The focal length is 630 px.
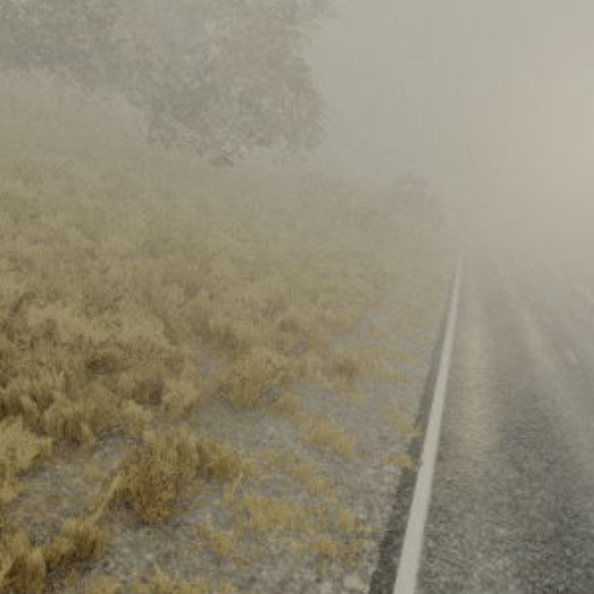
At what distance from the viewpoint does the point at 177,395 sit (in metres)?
7.07

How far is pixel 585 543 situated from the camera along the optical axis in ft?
21.4

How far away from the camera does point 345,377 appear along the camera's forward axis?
373 inches

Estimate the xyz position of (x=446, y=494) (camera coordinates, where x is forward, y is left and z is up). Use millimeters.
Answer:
(6885, -1718, -2253)

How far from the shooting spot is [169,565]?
16.0 feet

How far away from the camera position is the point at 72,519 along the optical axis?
5.10m

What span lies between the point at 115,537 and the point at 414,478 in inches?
136

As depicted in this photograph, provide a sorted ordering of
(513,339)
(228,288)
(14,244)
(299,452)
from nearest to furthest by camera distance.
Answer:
(299,452), (14,244), (228,288), (513,339)

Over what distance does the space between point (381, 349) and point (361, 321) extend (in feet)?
6.45

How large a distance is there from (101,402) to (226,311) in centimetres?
398

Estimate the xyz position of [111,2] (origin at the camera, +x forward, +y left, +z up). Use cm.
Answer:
(2176, 548, 907)

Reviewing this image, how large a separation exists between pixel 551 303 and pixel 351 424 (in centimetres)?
2257

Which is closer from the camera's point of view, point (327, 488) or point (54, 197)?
point (327, 488)

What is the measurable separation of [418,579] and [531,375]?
359 inches

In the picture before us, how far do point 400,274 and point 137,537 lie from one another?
56.4 ft

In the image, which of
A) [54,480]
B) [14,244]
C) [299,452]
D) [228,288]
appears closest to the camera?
[54,480]

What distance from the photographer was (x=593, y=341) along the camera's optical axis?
70.4 ft

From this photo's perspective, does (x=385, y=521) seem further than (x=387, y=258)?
No

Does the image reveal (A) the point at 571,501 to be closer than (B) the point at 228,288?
Yes

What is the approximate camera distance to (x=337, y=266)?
17016mm

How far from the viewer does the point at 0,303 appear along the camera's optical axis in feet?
25.8

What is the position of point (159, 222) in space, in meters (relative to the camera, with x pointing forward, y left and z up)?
(15.25, 2.94, 1.61)

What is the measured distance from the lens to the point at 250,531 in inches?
218
